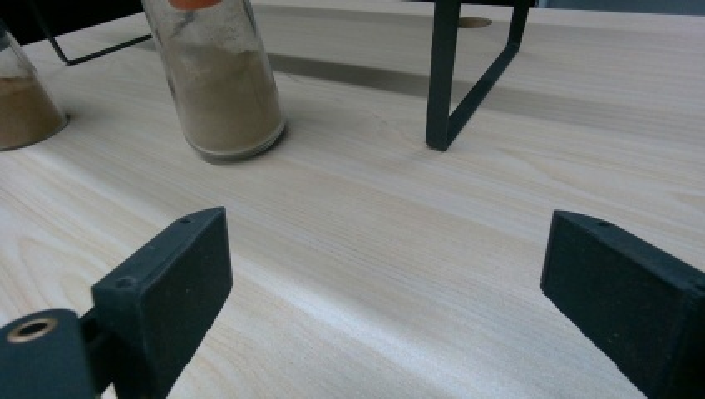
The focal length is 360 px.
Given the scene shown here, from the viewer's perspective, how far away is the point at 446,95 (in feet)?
0.69

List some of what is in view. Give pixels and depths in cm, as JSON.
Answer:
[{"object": "black shelf leg", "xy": [441, 80], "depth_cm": 20.5}, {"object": "white-lidded jar", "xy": [221, 85], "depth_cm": 21.8}]

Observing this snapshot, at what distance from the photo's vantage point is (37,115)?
0.933 ft

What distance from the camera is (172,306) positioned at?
6.5cm

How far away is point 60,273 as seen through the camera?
0.588 feet

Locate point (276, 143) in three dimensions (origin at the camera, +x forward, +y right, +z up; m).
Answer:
(0.262, -0.054, 0.040)

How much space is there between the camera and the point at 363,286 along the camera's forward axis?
162 mm

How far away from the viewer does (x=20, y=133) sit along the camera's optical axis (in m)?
0.28

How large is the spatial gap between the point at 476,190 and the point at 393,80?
0.17 metres

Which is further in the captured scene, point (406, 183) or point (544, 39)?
point (544, 39)

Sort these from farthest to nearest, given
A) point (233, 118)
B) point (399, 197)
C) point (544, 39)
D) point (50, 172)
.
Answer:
point (544, 39), point (50, 172), point (233, 118), point (399, 197)

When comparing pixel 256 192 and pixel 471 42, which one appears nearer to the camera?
pixel 256 192

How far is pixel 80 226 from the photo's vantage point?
20.6cm

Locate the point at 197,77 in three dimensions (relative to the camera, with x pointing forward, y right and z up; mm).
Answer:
(213, -92, 72)

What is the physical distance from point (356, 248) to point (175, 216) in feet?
0.35

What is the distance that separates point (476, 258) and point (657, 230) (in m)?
0.09

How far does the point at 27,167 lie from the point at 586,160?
1.254 ft

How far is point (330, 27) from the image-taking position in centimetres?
48.7
